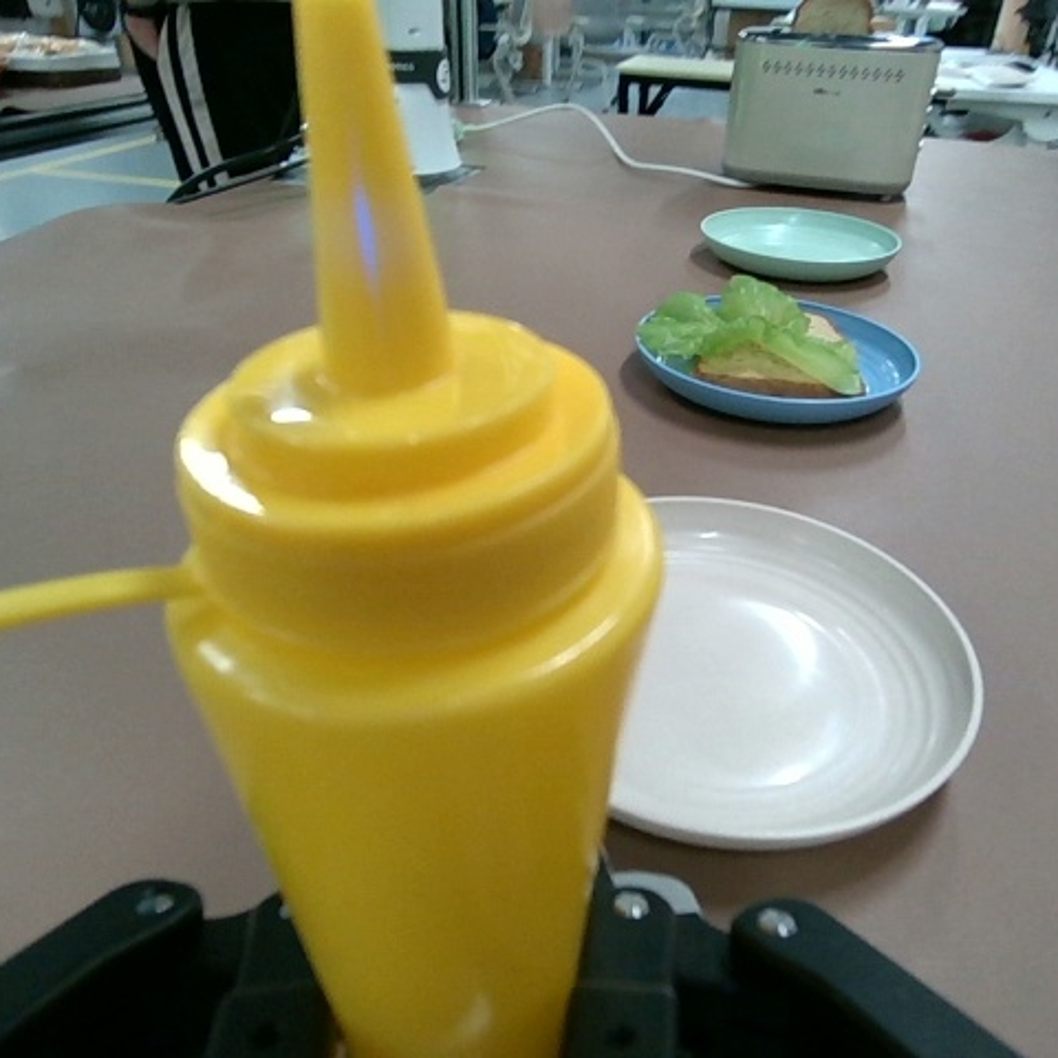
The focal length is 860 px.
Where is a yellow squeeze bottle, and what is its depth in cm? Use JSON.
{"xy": [422, 563], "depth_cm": 5.9}
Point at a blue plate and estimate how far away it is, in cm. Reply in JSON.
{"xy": [887, 358], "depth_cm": 62.4}
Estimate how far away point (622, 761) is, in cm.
30.8
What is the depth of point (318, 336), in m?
0.065
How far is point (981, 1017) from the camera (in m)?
0.244
